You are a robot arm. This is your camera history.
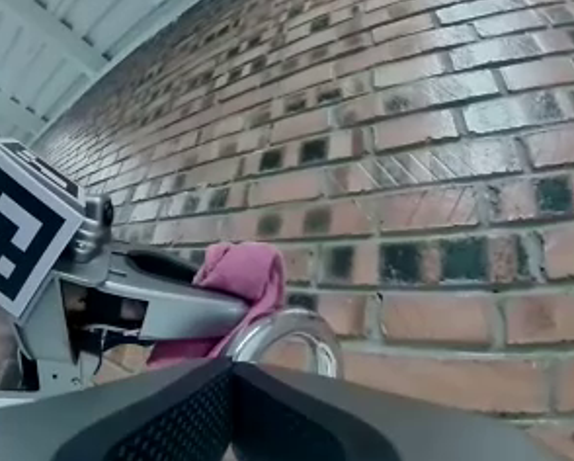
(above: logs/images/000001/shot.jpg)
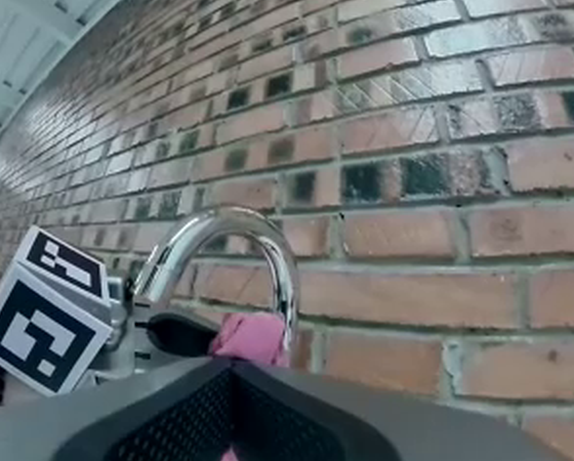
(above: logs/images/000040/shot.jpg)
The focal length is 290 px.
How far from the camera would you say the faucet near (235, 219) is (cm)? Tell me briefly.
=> The scene depth at the faucet near (235, 219) is 19.8 centimeters.
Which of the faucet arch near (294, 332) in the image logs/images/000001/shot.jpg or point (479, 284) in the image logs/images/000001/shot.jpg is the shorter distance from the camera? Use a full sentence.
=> Of the faucet arch near (294, 332) in the image logs/images/000001/shot.jpg and point (479, 284) in the image logs/images/000001/shot.jpg, the shallower in depth is the faucet arch near (294, 332) in the image logs/images/000001/shot.jpg.
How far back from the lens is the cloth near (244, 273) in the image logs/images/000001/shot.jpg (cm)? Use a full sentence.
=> From the look of it, the cloth near (244, 273) in the image logs/images/000001/shot.jpg is 19.2 centimeters from the camera.
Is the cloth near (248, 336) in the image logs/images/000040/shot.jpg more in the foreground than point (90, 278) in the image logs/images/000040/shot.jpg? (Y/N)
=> N.
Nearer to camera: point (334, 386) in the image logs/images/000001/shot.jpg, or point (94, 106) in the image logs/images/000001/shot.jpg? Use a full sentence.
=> From the camera's viewpoint, the closer of point (334, 386) in the image logs/images/000001/shot.jpg and point (94, 106) in the image logs/images/000001/shot.jpg is point (334, 386) in the image logs/images/000001/shot.jpg.
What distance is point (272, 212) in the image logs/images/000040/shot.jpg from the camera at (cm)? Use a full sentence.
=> The estimated depth of point (272, 212) in the image logs/images/000040/shot.jpg from the camera is 37.5 centimeters.
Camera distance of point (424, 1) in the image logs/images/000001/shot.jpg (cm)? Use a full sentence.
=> The depth of point (424, 1) in the image logs/images/000001/shot.jpg is 46.2 centimeters.
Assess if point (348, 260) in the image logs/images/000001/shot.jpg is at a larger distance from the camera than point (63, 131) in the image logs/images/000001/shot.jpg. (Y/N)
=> N.
